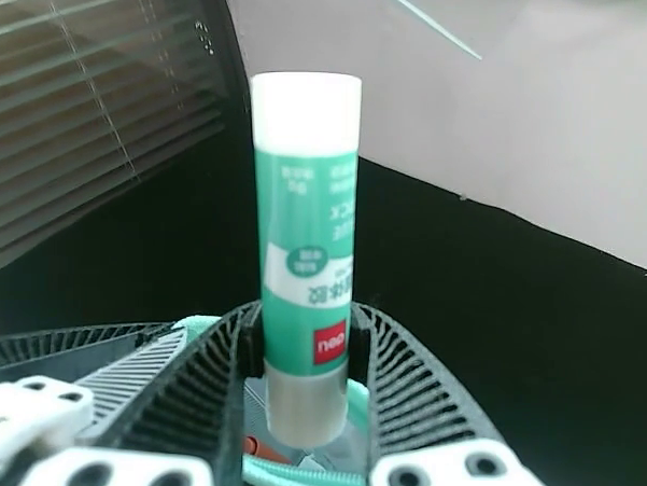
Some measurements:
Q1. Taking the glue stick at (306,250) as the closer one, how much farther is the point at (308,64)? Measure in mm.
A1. 475 mm

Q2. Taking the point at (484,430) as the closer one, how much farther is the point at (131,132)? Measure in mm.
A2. 529 mm

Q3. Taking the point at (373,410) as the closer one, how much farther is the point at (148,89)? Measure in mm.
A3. 513 mm

